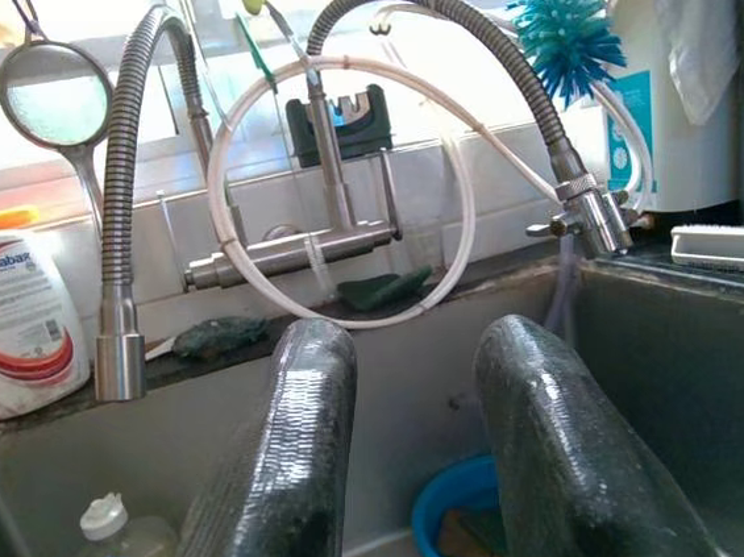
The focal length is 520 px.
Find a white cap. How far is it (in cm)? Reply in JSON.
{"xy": [104, 519], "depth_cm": 35.0}
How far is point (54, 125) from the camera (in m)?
0.404
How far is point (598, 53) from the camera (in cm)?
32.3
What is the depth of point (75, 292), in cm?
43.0
